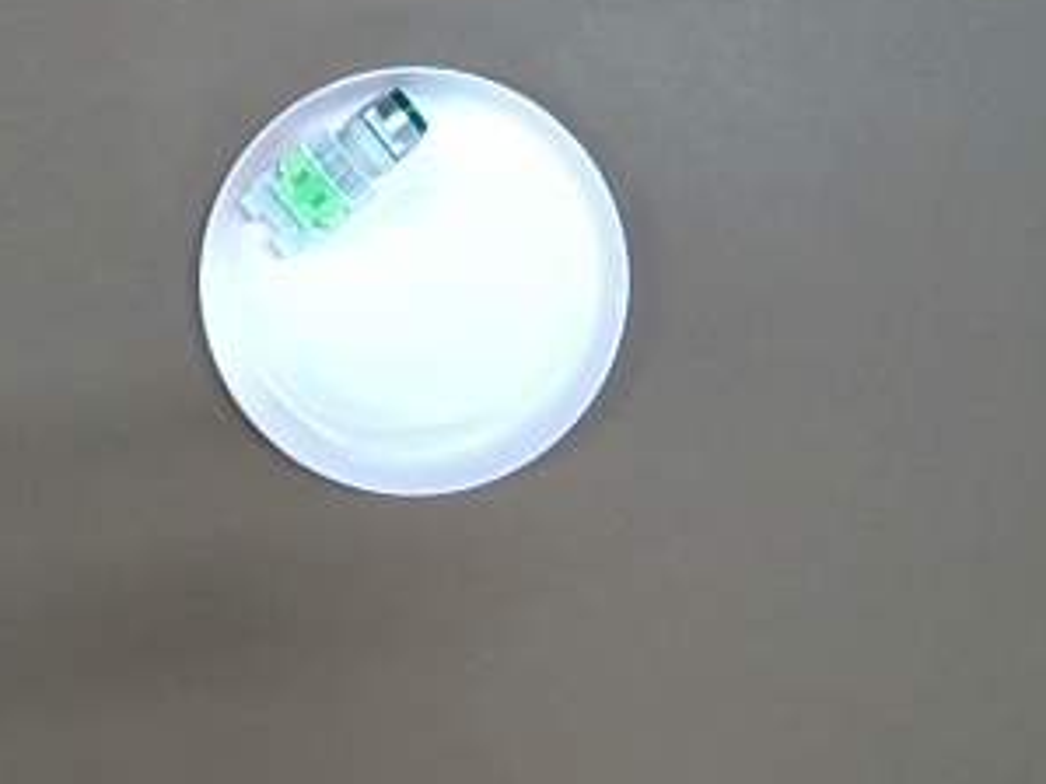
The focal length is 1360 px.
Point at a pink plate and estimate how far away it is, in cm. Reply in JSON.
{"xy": [442, 376], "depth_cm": 60.4}
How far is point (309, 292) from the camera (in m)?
0.602
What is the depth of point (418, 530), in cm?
61.4
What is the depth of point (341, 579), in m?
0.617
